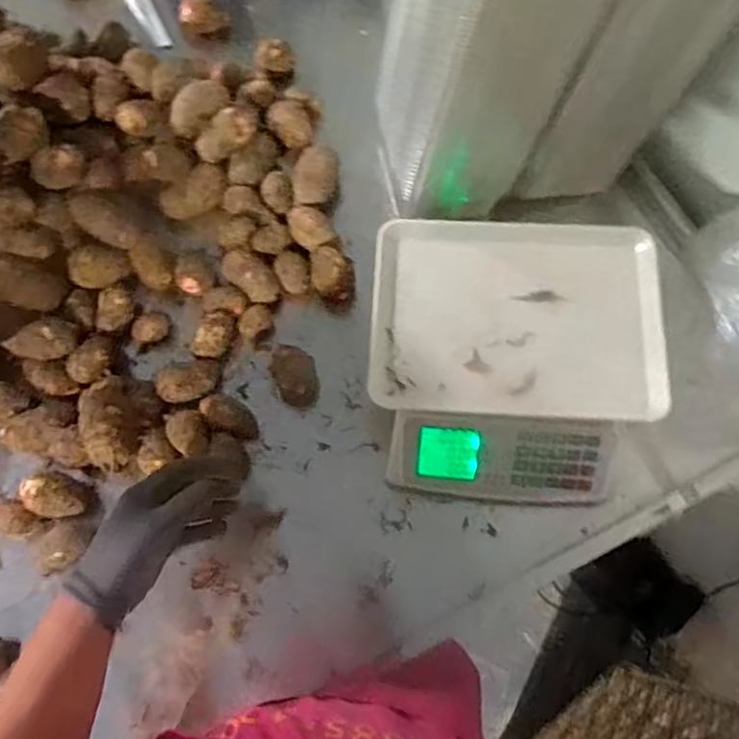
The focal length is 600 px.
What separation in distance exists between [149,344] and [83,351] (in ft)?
0.228

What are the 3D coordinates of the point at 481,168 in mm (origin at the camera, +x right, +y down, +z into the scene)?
(119, -214, 655)

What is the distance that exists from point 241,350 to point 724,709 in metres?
0.840

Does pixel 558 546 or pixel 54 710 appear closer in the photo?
pixel 54 710

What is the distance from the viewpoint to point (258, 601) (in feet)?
1.940

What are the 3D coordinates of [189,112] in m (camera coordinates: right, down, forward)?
(-0.205, -0.292, 0.699)

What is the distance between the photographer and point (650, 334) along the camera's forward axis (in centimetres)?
58.6

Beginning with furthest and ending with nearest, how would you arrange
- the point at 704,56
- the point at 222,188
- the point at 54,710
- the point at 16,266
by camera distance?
the point at 222,188, the point at 16,266, the point at 704,56, the point at 54,710

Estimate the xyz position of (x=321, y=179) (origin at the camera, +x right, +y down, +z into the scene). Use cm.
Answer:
(-5.7, -22.1, 71.6)

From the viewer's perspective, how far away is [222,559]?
59.4 centimetres

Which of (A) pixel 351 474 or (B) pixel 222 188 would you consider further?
(B) pixel 222 188

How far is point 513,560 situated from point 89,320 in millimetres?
529

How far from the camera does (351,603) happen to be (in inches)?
23.50

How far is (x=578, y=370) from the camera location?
1.910 feet

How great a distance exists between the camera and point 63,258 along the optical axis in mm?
681

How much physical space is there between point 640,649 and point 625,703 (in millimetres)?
200

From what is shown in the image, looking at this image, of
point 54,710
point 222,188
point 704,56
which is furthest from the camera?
point 222,188

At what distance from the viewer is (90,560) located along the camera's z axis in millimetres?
439

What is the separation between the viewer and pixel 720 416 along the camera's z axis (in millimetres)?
624

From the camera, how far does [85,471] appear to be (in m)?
0.631

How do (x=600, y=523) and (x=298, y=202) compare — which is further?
(x=298, y=202)

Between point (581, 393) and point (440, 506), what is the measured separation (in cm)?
18.3

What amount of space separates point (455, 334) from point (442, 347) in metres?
0.019
